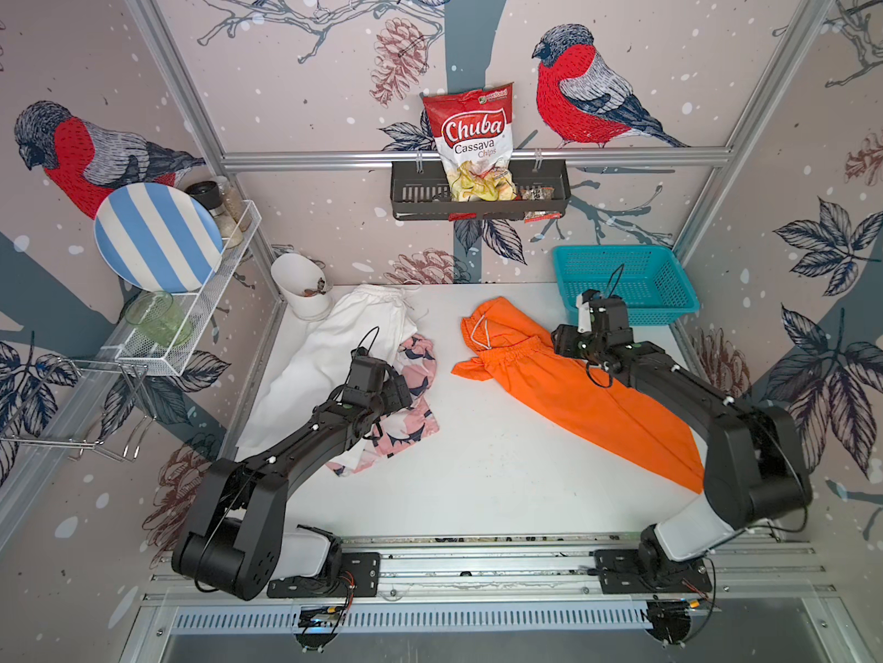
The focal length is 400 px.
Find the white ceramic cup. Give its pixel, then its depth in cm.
(298, 278), 111.6 cm
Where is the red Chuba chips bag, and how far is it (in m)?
(472, 130), 0.810 m
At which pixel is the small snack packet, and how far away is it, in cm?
(529, 193), 92.4 cm
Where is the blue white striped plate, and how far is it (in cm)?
(157, 237), 73.7 cm
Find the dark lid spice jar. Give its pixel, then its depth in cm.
(210, 193), 80.4 cm
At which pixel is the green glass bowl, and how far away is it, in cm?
(155, 314), 70.4 cm
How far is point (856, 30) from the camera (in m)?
0.669
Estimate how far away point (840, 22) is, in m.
0.697
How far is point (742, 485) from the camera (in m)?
0.461
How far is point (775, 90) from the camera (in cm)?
82.0
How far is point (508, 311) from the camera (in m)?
1.144
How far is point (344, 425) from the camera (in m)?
0.616
